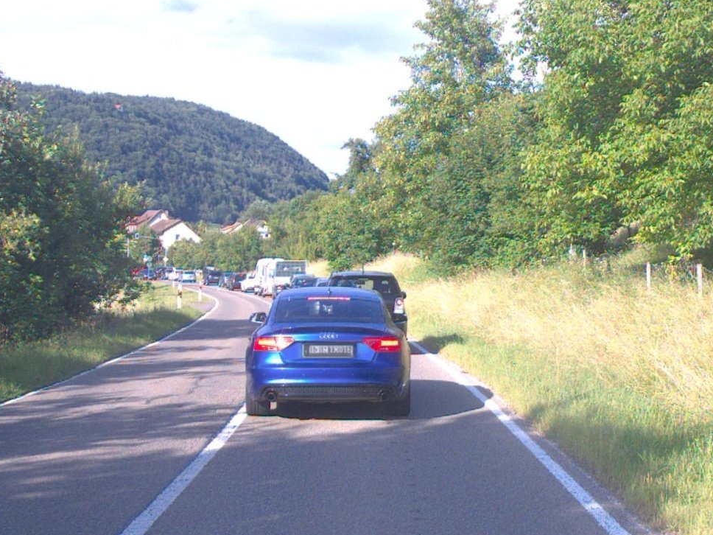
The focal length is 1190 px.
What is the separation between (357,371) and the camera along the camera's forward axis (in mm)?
12295

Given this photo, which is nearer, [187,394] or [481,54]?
[187,394]

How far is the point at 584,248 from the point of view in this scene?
3921cm

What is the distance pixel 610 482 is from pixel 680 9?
1558cm

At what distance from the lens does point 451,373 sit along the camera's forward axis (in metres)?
19.5

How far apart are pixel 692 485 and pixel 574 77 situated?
17.7 m

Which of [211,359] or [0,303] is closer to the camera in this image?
[211,359]

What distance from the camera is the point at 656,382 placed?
46.8ft

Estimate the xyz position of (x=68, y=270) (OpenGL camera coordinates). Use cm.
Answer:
(-613, -6, -2596)

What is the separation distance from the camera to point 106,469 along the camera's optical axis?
32.0 ft

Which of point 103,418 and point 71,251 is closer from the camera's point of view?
point 103,418

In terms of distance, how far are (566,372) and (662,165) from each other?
40.9 ft

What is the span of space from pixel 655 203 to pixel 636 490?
17.0 m

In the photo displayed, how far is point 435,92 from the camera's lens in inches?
2361

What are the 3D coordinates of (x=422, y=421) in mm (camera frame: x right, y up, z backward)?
(705, -1571, -12656)

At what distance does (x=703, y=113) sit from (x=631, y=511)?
15.6m

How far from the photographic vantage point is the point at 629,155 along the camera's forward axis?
24787 millimetres

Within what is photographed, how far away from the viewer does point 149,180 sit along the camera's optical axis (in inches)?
1324

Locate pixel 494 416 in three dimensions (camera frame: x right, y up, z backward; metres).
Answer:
(1.55, -1.60, -13.27)

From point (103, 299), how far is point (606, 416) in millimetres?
23482

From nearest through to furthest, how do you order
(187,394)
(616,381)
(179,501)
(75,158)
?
(179,501), (616,381), (187,394), (75,158)

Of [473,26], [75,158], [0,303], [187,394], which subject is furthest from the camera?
[473,26]

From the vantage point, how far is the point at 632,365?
51.4 ft
